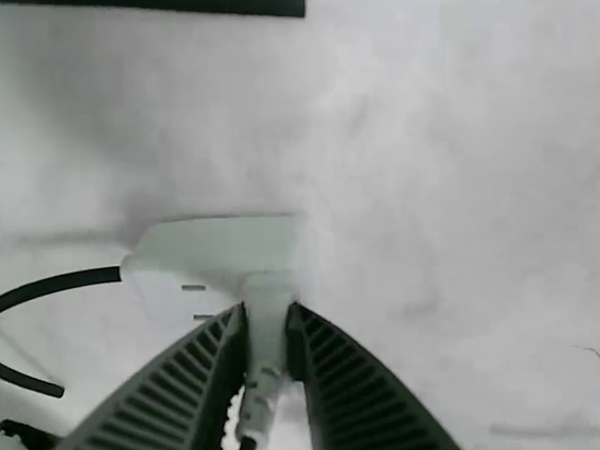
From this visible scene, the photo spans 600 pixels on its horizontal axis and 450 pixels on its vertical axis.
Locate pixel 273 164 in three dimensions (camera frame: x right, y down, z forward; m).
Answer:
(-0.007, -0.016, 0.132)

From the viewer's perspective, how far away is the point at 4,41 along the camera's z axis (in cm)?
11.9

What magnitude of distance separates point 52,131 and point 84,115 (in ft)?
0.042

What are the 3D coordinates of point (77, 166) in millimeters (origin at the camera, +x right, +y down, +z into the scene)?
(-64, -17, 141)

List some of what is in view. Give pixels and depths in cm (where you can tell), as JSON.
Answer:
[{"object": "white block", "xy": [219, 249]}, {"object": "white plug", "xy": [263, 297], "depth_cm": 12.6}]

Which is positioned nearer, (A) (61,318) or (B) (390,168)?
(B) (390,168)

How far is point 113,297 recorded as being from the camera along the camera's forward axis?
6.50 inches

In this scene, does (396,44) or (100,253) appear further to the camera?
(100,253)

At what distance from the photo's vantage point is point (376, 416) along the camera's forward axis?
0.297ft

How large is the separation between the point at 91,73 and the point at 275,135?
48 millimetres

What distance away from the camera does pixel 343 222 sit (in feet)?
0.467

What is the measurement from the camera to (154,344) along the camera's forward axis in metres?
0.176

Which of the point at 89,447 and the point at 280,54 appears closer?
the point at 89,447

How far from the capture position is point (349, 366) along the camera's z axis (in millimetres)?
104

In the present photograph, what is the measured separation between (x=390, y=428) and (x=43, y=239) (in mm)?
129

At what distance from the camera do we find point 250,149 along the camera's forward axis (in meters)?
0.130

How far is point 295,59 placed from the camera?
0.114 meters
